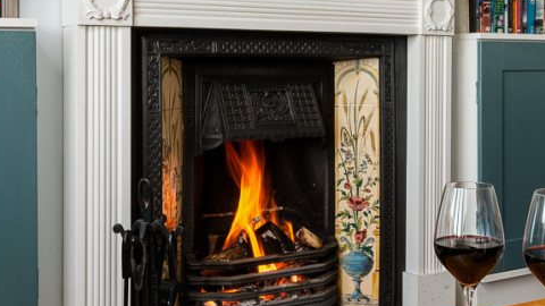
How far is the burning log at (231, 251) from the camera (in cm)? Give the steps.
Edges: (205, 259), (251, 248)
Real span ≈ 15.2 cm
Span in the image = √((251 - 205)² + (259 - 248)²) = 47 px
Focal length ≈ 780 px
Depth = focal length · real span / span in the image = 780 · 15.2 / 47 = 252.3 cm
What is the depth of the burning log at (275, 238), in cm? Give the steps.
Edges: (265, 222), (284, 253)
Real span ≈ 12.1 cm
Span in the image = √((284 - 265)² + (253 - 222)²) = 36 px
Depth = focal length · real span / span in the image = 780 · 12.1 / 36 = 262.2 cm
